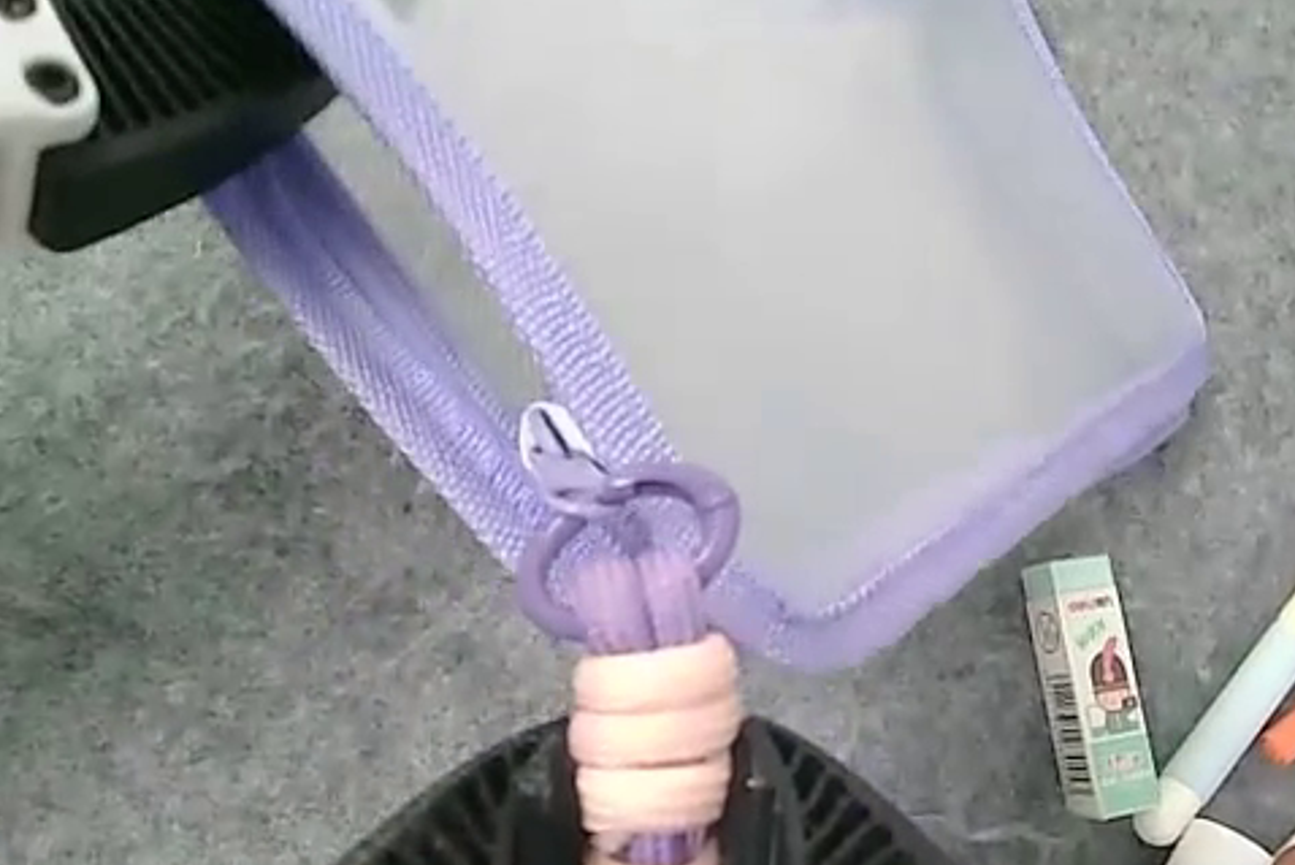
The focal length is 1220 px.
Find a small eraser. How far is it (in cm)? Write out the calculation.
Pixel: (1087, 679)
Endpoints: (1065, 560), (1116, 818)
Size in pixels = √((1116 − 1065)² + (818 − 560)²) = 263 px
Physical size ≈ 6.0 cm
Depth = focal length × physical size ÷ size in pixels = 1220 × 6.0 ÷ 263 = 27.8 cm
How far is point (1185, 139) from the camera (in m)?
0.327
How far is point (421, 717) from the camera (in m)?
0.271
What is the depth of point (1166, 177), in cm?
32.4
